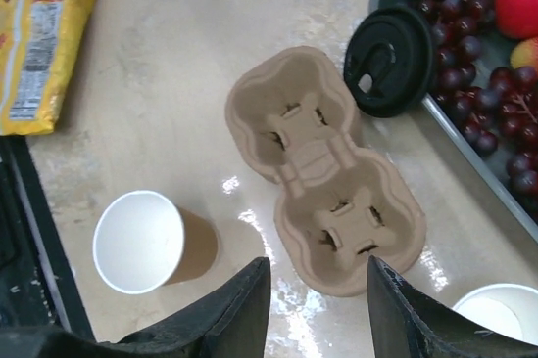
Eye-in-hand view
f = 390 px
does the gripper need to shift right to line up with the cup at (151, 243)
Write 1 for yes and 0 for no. 0
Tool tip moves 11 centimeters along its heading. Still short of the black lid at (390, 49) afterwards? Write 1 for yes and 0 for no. 1
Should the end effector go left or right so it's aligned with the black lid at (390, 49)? Right
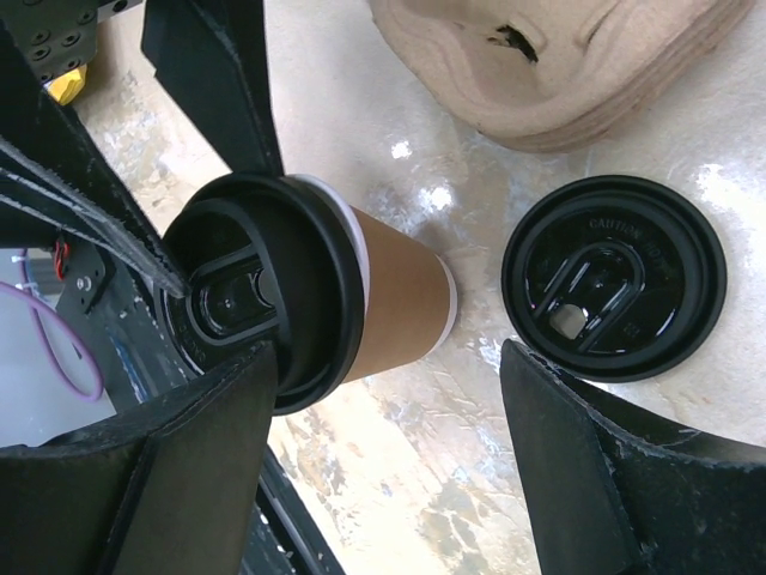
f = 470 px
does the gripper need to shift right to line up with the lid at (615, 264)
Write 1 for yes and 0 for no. 1
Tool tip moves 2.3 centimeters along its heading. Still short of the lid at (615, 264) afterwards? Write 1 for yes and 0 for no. 1
